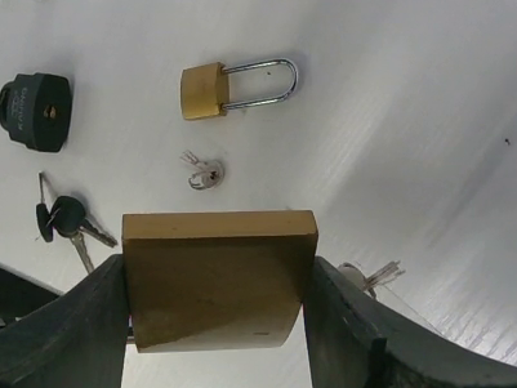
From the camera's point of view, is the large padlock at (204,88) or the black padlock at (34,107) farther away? The black padlock
